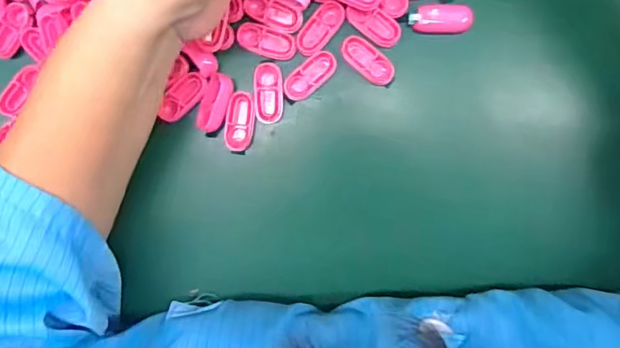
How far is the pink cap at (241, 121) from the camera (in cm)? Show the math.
Endpoints: (244, 91), (236, 152)
Actual span ≈ 3.6 cm
Span in the image = sqrt((244 - 236)^2 + (152 - 91)^2) = 62 px
Focal length ≈ 520 px
Distance = focal length * actual span / span in the image = 520 * 3.6 / 62 = 30.2 cm
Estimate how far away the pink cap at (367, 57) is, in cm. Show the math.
Endpoints: (344, 40), (392, 81)
Actual span ≈ 3.6 cm
Span in the image = sqrt((392 - 344)^2 + (81 - 40)^2) = 63 px
Distance = focal length * actual span / span in the image = 520 * 3.6 / 63 = 29.7 cm
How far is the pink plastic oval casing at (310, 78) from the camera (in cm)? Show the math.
Endpoints: (286, 97), (333, 55)
Actual span ≈ 3.6 cm
Span in the image = sqrt((333 - 286)^2 + (97 - 55)^2) = 63 px
Distance = focal length * actual span / span in the image = 520 * 3.6 / 63 = 29.7 cm
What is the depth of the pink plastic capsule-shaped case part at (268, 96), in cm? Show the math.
Endpoints: (267, 62), (269, 124)
Actual span ≈ 3.6 cm
Span in the image = sqrt((269 - 267)^2 + (124 - 62)^2) = 62 px
Distance = focal length * actual span / span in the image = 520 * 3.6 / 62 = 30.2 cm
